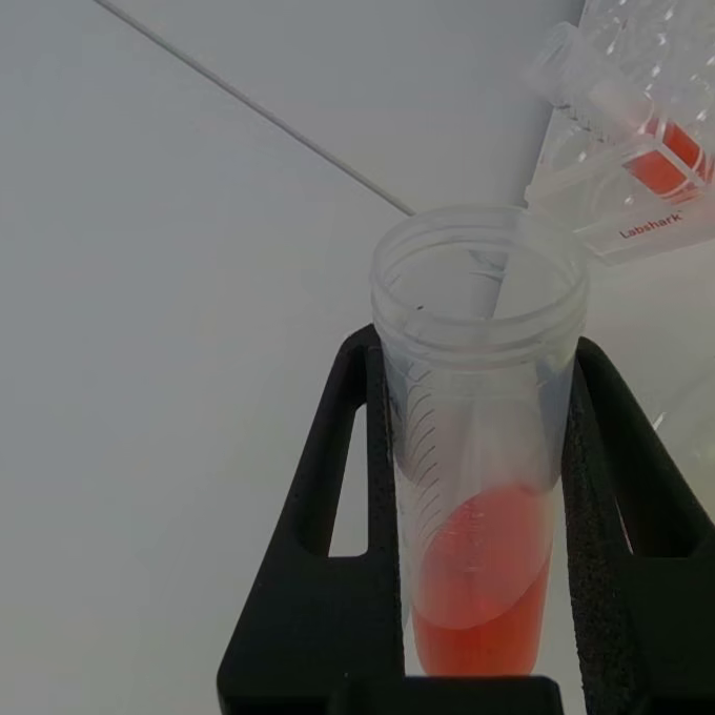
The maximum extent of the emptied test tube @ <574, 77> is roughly 10cm.
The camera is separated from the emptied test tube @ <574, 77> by 29cm.
